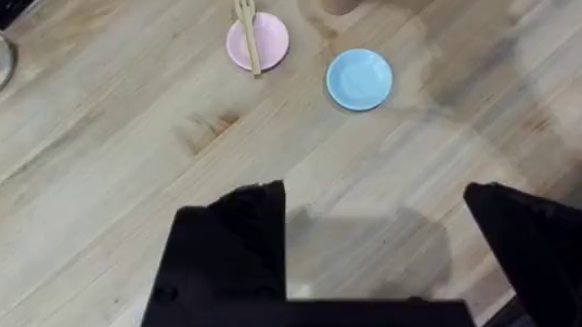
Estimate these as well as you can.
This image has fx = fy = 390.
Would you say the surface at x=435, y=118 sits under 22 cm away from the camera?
no

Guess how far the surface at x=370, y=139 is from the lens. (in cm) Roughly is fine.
The surface at x=370, y=139 sits about 47 cm away.

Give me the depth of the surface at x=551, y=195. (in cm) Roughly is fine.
45 cm or so.

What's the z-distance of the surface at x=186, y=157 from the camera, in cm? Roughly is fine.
The depth is 48 cm.

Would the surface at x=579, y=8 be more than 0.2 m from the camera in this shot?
yes

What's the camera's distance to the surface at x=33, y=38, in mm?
It's about 527 mm away.

